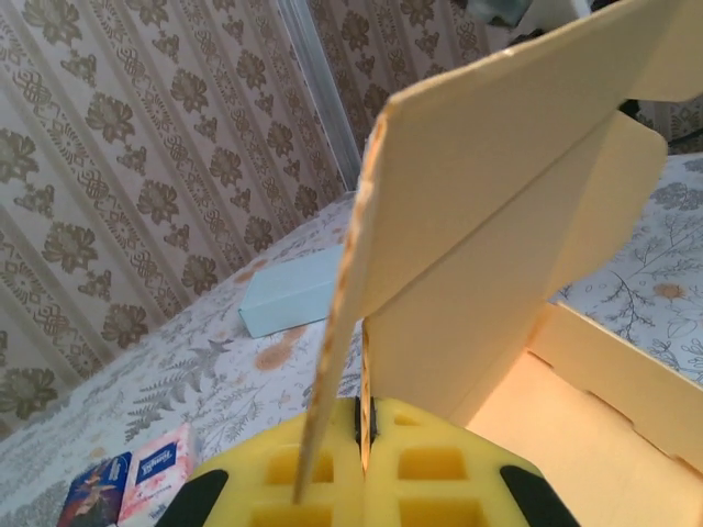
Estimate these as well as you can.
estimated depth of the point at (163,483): 31.2 centimetres
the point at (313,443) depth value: 6.1 centimetres
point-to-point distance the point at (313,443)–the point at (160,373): 52.0 centimetres
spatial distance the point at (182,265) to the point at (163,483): 44.8 centimetres
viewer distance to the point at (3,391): 53.3 centimetres
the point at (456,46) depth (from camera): 70.3 centimetres
